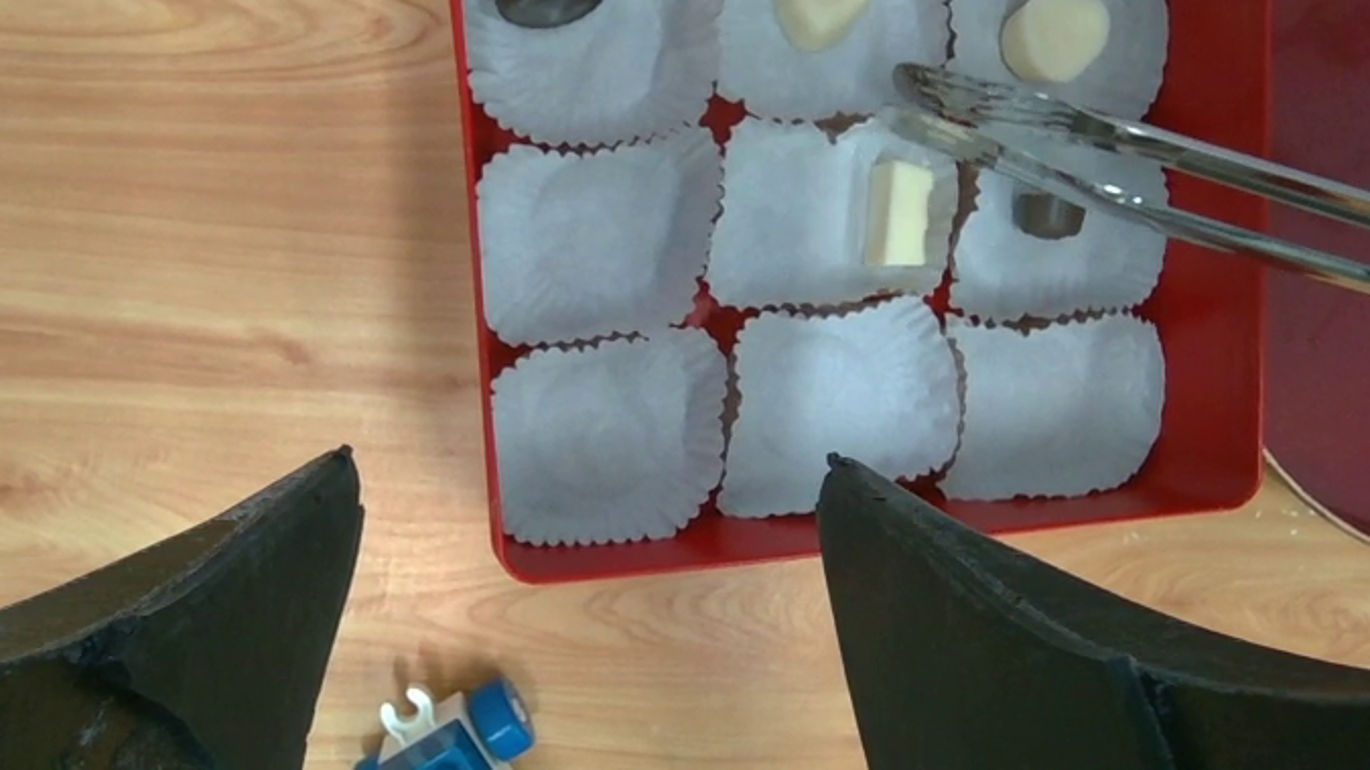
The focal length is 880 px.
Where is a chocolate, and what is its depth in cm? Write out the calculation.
Position in the image: (823, 1)
Opposite edges: (776, 6), (865, 6)
Size in pixels = 865 − 776 = 89 px
Actual size ≈ 3.0 cm
Distance from the camera = focal length × actual size / size in pixels = 880 × 3.0 / 89 = 29.7 cm
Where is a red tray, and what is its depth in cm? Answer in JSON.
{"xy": [674, 559], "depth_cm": 27.9}
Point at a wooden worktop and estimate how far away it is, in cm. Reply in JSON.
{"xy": [187, 177], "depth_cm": 29.4}
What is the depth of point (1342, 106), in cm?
33.3
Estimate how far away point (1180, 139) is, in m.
0.287
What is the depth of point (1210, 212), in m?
0.294
